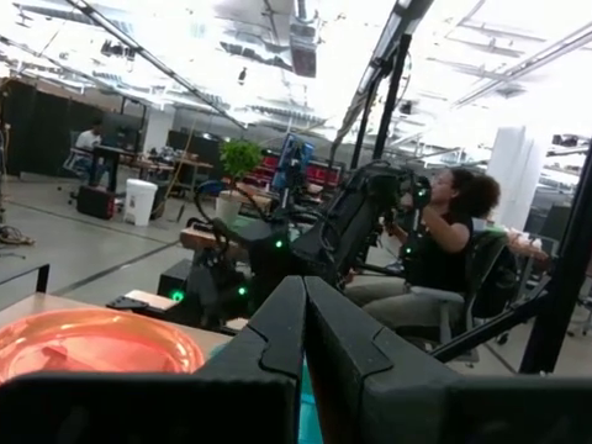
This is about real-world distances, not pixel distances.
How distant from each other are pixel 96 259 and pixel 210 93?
273.8cm

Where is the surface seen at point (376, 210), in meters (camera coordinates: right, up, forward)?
(0.144, 0.021, 0.730)

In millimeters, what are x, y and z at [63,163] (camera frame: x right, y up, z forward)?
(-3340, 842, 5500)

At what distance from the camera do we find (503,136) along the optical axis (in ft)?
15.56

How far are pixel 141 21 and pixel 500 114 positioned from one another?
14.774ft

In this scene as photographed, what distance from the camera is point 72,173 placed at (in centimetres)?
557.1

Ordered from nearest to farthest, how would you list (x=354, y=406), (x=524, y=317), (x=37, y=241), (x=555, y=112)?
(x=354, y=406) → (x=524, y=317) → (x=37, y=241) → (x=555, y=112)

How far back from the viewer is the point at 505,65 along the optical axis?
170.75 inches

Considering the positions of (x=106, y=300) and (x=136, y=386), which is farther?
(x=106, y=300)

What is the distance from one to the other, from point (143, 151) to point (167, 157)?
1.241 ft

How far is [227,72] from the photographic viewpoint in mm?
5183

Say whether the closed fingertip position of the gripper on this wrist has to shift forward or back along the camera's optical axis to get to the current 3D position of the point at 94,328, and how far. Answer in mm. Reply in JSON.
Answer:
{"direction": "forward", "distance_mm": 239}

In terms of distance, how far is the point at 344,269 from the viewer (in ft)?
2.27

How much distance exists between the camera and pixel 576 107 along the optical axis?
4.33m

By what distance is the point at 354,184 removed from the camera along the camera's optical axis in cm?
71.5

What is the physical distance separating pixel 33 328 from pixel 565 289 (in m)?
0.72

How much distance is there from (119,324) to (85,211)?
559.8 centimetres

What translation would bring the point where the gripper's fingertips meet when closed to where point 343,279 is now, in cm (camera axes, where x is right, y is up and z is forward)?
(8.2, -8.4, 62.2)

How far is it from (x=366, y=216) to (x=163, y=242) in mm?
4371

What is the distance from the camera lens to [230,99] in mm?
5252

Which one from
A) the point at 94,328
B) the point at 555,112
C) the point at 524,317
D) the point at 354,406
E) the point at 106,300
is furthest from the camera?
the point at 555,112

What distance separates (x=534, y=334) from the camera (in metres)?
0.67

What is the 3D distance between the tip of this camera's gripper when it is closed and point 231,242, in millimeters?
504

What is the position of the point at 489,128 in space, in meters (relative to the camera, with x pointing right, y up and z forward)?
(2.323, 1.126, 4.967)

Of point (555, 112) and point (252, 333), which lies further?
point (555, 112)

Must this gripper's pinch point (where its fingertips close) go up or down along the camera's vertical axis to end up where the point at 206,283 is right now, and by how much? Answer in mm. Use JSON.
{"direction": "down", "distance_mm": 65}

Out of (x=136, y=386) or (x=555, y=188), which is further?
(x=555, y=188)
